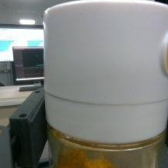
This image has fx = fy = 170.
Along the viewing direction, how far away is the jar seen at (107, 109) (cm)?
About 5.9cm.

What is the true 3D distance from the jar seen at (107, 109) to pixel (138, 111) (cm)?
About 1.2cm.

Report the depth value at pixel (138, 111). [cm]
About 6.0cm.

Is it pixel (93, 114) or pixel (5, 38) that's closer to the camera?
Pixel (93, 114).

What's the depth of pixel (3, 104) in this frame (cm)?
About 128.8cm.

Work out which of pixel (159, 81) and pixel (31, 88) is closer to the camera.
Pixel (159, 81).

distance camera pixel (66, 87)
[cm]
About 6.3cm.

